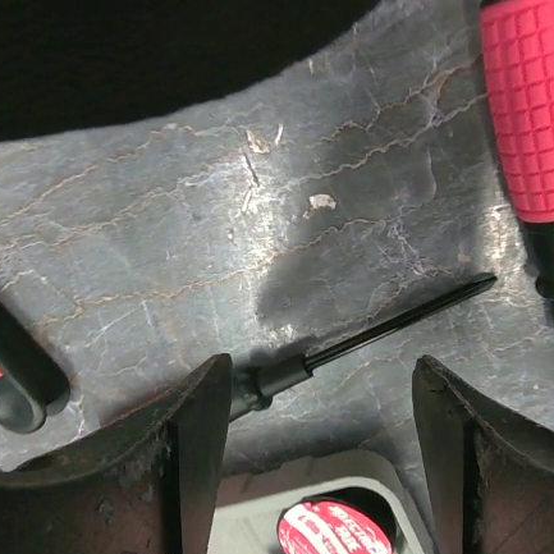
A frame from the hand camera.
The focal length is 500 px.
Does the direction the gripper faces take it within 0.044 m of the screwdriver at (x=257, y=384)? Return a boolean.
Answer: True
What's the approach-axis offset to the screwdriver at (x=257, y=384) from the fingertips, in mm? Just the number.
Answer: 6
